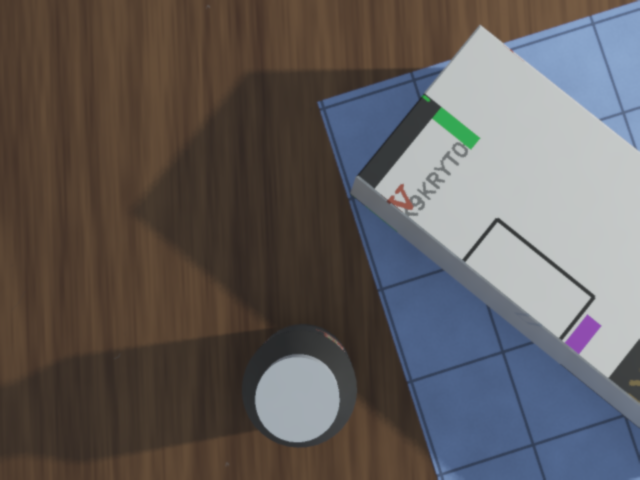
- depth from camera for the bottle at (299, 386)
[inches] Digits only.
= 11.6
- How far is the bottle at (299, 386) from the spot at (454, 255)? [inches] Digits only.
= 3.2
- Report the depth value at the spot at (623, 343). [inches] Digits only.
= 12.7
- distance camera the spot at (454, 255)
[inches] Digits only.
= 12.8
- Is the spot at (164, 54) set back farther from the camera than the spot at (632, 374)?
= yes
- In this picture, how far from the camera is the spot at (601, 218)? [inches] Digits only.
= 12.8
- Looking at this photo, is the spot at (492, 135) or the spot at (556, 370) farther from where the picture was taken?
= spot at (556, 370)
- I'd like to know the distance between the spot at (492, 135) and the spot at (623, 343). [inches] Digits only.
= 3.8
